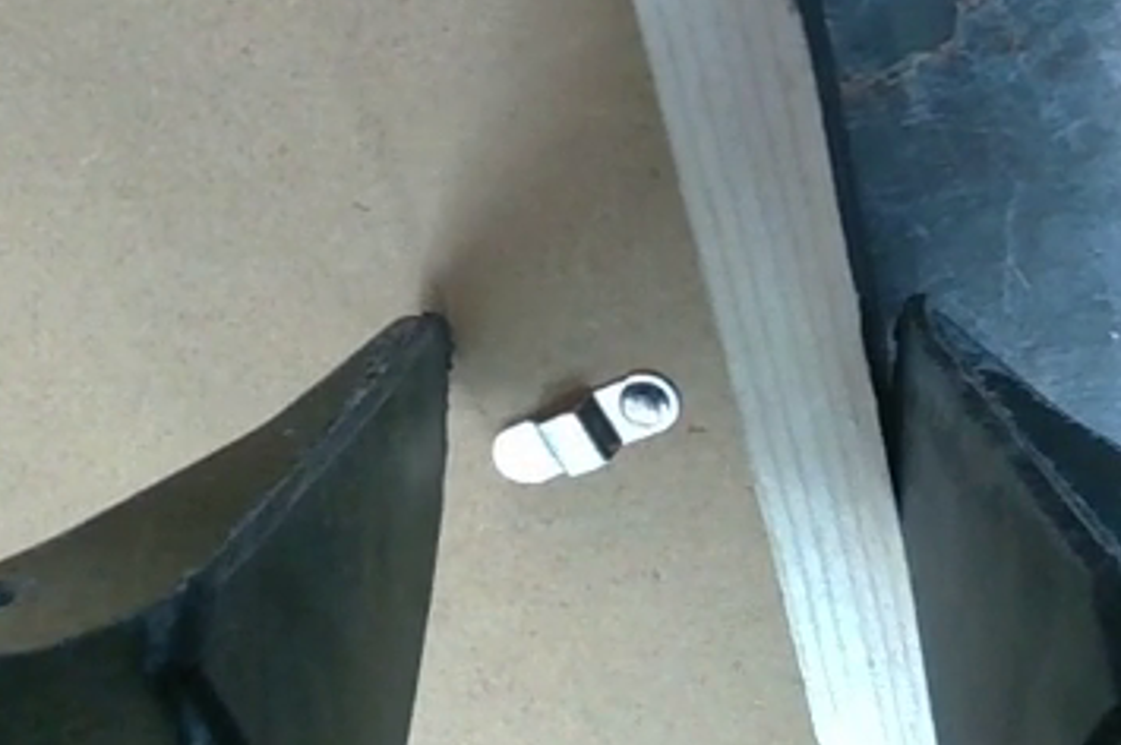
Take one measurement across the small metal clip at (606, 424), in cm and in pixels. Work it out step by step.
True span ≈ 2.3 cm
Edges: (501, 471), (678, 393)
Span in the image = √((678 - 501)² + (471 - 393)²) = 193 px
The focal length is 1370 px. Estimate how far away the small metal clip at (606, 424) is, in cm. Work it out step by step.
Distance from the camera = focal length × true span / span in the image = 1370 × 2.3 / 193 = 16.3 cm
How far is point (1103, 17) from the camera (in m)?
0.138
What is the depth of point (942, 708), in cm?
11.5
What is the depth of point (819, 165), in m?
0.132
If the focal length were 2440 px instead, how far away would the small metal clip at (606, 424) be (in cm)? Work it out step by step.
Distance from the camera = focal length × true span / span in the image = 2440 × 2.3 / 193 = 29.1 cm
